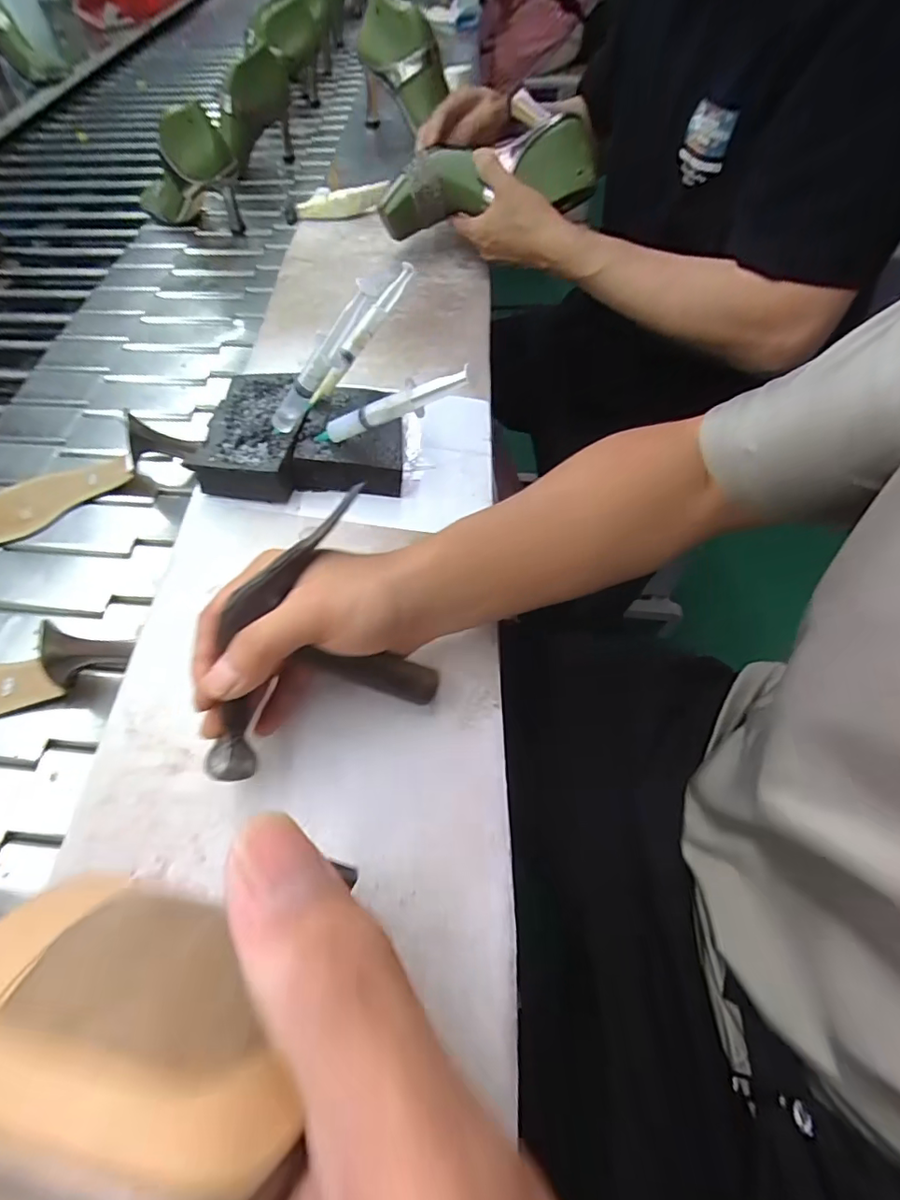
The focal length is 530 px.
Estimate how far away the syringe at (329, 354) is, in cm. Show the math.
Endpoints: (376, 277), (276, 432)
Real size ≈ 13.2 cm
Size in pixels = √((376 − 276)² + (432 − 277)²) = 184 px
Distance = focal length × real size ÷ size in pixels = 530 × 13.2 ÷ 184 = 38.0 cm
